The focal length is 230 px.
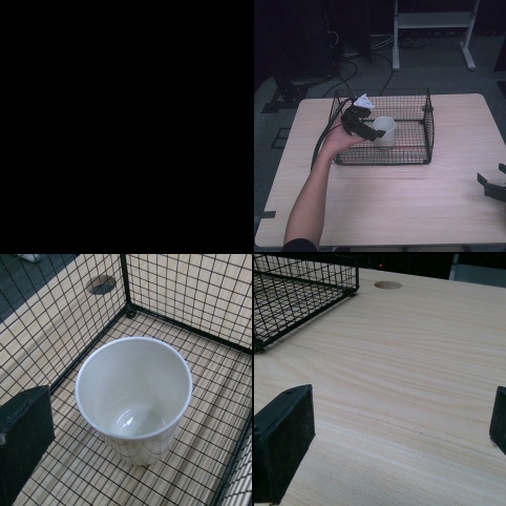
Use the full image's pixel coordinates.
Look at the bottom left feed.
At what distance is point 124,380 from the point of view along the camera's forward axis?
202 mm

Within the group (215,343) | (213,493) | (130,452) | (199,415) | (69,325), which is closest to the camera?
(130,452)

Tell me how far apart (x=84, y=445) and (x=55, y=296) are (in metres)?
0.249

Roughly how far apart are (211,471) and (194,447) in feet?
0.086

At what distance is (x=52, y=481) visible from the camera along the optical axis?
22.1 cm

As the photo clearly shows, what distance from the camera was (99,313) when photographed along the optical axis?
328mm

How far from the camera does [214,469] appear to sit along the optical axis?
0.211 metres

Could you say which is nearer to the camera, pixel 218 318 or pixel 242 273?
pixel 218 318

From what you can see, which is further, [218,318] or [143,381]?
[218,318]

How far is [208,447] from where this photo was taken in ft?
0.731

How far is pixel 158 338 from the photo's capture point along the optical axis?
0.299 meters

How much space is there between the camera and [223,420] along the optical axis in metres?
0.235

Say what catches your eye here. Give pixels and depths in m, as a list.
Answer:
- white paper cup [133,398]: 0.232 m

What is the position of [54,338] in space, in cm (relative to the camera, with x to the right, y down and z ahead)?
(-9.8, -5.7, 31.6)

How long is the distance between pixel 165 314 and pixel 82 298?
0.133m

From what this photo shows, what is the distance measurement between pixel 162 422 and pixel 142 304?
18.5 cm

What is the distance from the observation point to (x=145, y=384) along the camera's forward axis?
211 millimetres

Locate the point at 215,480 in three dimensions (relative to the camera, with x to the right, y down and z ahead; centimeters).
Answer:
(8.3, 9.2, 20.6)
